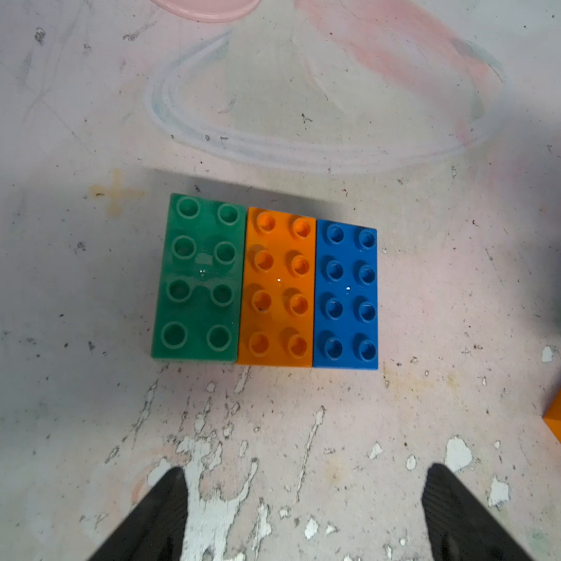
Suppose the green brick at pixel [199, 300] stays put and the blue brick at pixel [346, 311] is blown away from it. Would the blue brick at pixel [346, 311] drift to the right in the photo?
Yes.
If the green brick at pixel [199, 300] is pushed straight away from the blue brick at pixel [346, 311], which way does the green brick at pixel [199, 300] slide in the image, right or left?
Left.
